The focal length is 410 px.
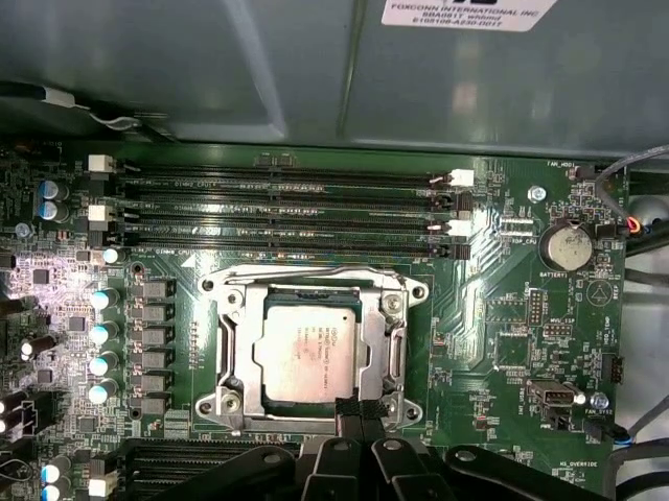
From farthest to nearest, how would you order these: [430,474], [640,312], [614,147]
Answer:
1. [640,312]
2. [614,147]
3. [430,474]

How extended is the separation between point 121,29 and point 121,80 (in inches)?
1.41

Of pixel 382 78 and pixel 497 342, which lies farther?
pixel 497 342

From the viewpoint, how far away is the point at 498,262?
0.615ft

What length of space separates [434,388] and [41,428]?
0.17 meters

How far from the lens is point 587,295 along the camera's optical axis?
18.9cm

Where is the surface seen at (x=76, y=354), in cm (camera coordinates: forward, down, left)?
(18.4, 4.4, 11.6)

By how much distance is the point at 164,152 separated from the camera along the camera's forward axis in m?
0.18

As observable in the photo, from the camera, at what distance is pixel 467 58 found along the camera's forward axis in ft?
0.32

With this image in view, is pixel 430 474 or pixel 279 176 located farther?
pixel 279 176

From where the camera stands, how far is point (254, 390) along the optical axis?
0.18 metres

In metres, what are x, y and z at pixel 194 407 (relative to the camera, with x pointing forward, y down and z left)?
(0.187, 0.069, 0.063)

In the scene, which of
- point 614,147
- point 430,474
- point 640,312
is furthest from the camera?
point 640,312

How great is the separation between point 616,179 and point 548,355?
87 mm

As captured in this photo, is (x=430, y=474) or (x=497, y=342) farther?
(x=497, y=342)

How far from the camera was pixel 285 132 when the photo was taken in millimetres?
170

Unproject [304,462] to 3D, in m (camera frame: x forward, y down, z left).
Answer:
(0.106, 0.053, 0.008)

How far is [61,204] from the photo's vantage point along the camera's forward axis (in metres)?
0.18

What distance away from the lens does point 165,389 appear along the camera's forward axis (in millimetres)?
181

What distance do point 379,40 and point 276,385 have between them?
0.465 feet

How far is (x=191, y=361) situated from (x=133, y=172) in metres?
0.09

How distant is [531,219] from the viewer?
0.614 ft

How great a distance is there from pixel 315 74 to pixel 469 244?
10.5cm
